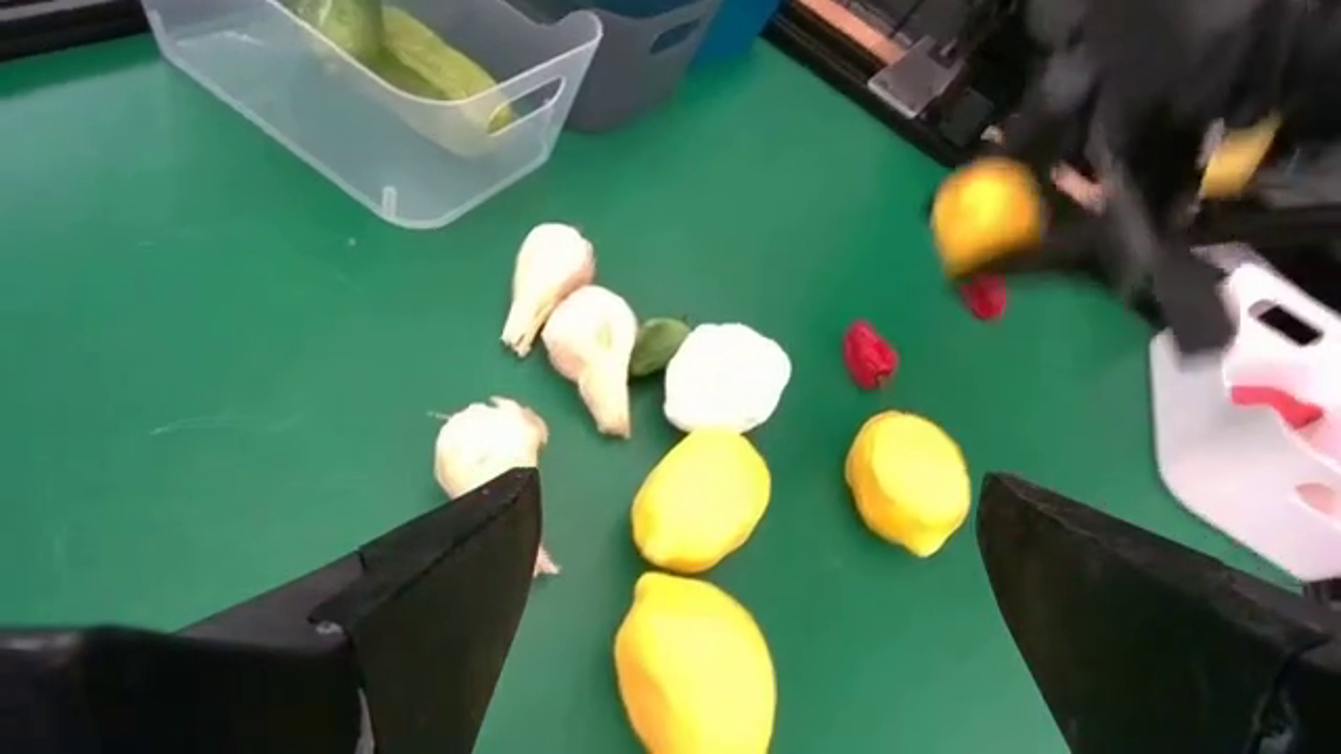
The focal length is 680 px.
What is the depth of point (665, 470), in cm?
27.0
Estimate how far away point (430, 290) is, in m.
0.318
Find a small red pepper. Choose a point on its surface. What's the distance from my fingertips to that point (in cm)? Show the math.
Where the fingertips would meet: pixel (739, 502), depth ~ 11.0 cm
Small red pepper: pixel (868, 350), depth ~ 38.7 cm
Ahead = object depth - fingertip depth = 38.7 - 11.0 = 27.7 cm
Right of the fingertips ~ 9.9 cm
Down from the fingertips ~ -3.8 cm
Total distance = sqrt(ahead**2 + right**2 + down**2) = sqrt(27.7**2 + 9.9**2 + (-3.8)**2) = 29.7 cm
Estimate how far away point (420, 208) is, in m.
0.324
